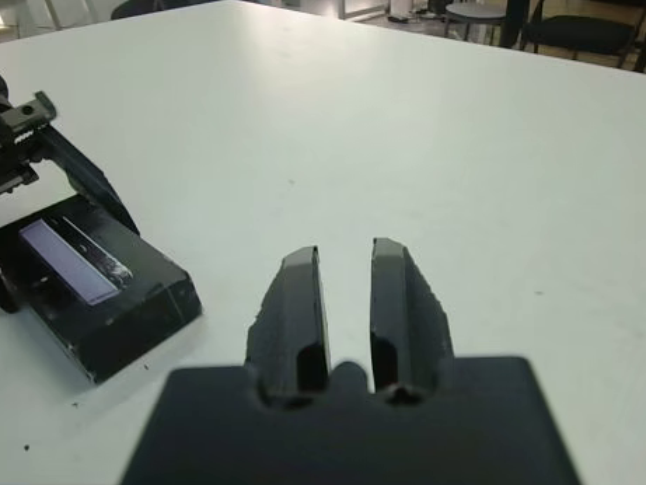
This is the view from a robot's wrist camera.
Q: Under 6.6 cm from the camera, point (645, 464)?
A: Nope
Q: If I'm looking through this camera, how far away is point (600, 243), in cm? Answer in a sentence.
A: From the viewpoint of this photo, point (600, 243) is 23.9 cm away.
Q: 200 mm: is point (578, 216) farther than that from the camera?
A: Yep
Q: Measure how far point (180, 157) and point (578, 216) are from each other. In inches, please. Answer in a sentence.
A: Going straight from point (180, 157) to point (578, 216) covers 11.9 in.
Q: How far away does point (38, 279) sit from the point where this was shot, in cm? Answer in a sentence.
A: Point (38, 279) sits 20.3 cm from the camera.
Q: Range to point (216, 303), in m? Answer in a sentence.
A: From the viewpoint of this photo, point (216, 303) is 0.217 m away.
